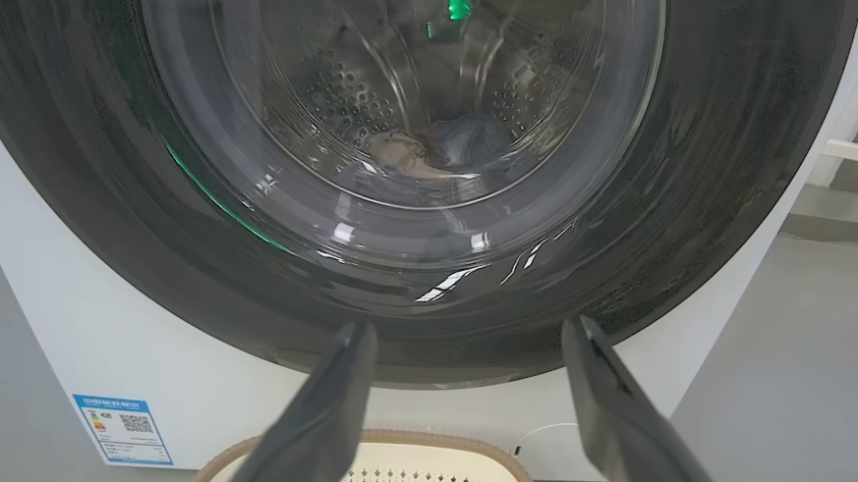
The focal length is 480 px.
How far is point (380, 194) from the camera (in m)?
0.345
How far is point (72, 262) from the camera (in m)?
0.308
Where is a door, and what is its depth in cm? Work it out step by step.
Pixel: (740, 151)
Edges: (6, 147), (810, 147)
Apparent size = 810 − 6 = 804 px
Real size ≈ 43.3 cm
Distance = focal length × real size ÷ apparent size = 480 × 43.3 ÷ 804 = 25.9 cm
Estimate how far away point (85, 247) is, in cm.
30.3
